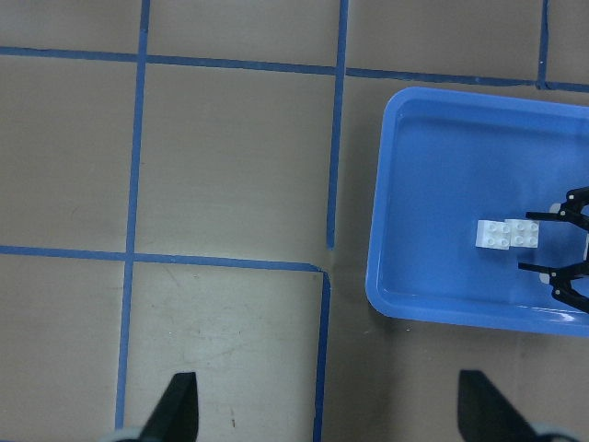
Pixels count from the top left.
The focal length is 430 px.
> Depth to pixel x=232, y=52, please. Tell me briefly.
The distance between the lens and pixel x=232, y=52 is 51.8 centimetres.
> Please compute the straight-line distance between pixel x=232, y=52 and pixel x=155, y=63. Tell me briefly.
The Euclidean distance from pixel x=232, y=52 to pixel x=155, y=63 measures 9.3 centimetres.
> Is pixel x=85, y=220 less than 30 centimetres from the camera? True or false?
false
